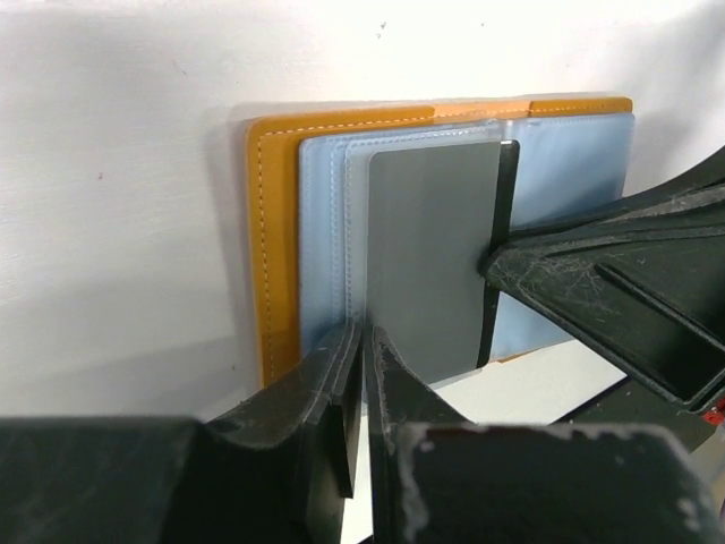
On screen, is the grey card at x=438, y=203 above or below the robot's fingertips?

above

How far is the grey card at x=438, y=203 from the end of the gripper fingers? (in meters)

0.046

